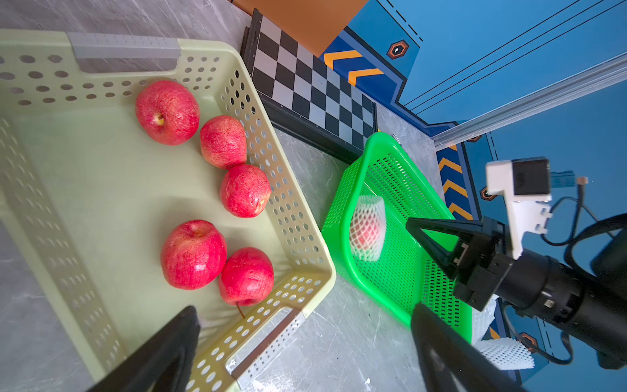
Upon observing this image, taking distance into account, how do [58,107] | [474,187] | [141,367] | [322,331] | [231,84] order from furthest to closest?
[474,187] > [322,331] > [231,84] > [58,107] > [141,367]

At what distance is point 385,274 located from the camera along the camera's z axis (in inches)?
17.68

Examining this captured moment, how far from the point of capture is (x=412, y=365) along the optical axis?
0.44m

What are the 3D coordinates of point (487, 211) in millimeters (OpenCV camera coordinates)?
(581, 57, 704)

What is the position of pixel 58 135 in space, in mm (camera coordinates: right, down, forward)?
(-235, -51, 208)

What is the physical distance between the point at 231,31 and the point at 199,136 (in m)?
0.21

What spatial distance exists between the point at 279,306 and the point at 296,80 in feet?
1.07

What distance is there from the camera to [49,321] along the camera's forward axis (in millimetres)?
181

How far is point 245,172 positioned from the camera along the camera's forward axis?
0.838ft

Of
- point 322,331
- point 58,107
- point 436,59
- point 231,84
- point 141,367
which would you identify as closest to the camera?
point 141,367

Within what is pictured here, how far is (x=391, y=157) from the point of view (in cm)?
42.9

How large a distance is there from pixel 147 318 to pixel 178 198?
0.12m

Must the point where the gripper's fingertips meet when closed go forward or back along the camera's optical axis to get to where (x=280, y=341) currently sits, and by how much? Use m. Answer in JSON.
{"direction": "forward", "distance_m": 0.113}

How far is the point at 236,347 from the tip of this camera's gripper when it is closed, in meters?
0.17

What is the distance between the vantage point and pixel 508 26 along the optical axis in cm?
45.6

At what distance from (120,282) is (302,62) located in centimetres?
39.2

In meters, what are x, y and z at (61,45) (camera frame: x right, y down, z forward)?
(-0.181, -0.102, 0.161)

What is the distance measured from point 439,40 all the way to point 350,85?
219 millimetres

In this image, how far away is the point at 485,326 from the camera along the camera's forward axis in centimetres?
49.8

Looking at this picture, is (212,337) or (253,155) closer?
(212,337)

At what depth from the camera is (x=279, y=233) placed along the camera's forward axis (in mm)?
317

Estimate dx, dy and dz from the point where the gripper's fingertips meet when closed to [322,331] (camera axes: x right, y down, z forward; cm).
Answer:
(2.4, 14.7, 23.9)

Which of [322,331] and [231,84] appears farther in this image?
[322,331]

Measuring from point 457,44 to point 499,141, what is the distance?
39.0 cm

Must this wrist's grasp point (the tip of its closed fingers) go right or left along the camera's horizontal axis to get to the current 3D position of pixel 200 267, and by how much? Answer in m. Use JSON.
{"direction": "left", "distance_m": 0.100}

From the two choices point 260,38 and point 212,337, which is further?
point 260,38

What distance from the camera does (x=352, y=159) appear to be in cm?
44.8
